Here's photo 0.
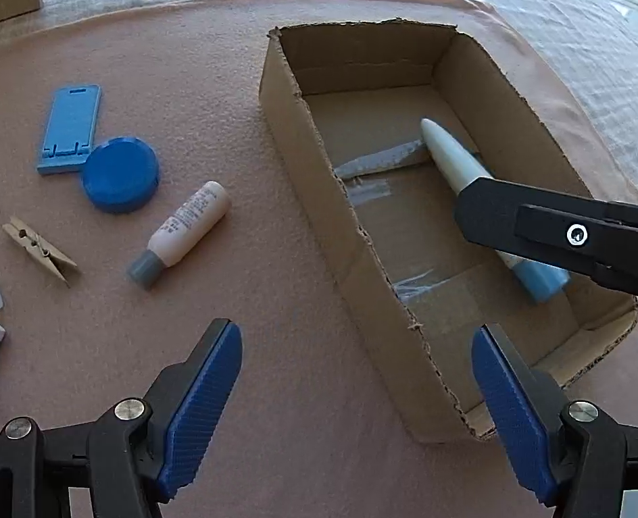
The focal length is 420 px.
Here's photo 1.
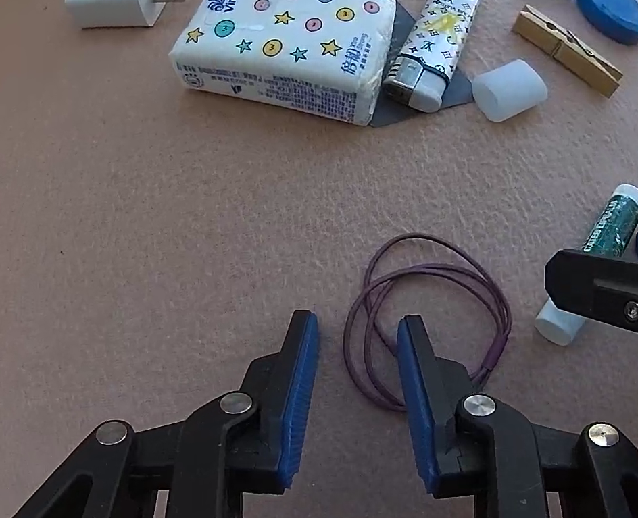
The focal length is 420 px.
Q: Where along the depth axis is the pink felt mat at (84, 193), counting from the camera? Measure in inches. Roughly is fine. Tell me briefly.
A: Close to 6 inches.
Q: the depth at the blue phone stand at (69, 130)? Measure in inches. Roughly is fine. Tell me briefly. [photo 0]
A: Roughly 10 inches from the viewpoint.
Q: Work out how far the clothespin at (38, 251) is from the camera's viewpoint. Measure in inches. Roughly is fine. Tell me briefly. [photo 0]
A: It's roughly 8 inches from the lens.
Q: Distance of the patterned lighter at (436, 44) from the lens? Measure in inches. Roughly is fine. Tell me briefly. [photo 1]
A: I'd say 6 inches.
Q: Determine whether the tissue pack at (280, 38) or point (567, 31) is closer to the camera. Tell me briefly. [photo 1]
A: The tissue pack at (280, 38) is nearer.
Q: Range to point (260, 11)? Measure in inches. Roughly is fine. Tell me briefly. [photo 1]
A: That's 5 inches.
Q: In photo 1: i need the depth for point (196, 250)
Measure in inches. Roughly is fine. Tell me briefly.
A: Its depth is about 6 inches.
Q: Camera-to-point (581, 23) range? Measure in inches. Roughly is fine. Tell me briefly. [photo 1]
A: Its depth is about 7 inches.
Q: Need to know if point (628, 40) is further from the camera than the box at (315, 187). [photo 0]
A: Yep
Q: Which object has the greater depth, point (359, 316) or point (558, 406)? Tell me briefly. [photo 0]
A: That would be point (359, 316).
